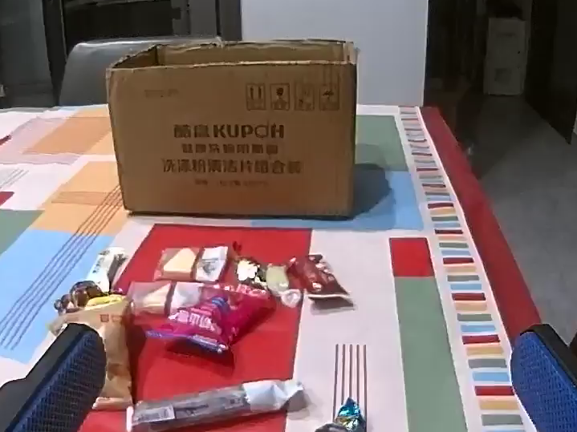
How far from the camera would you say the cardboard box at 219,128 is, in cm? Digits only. 44.7
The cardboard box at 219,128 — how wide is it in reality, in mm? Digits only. 232
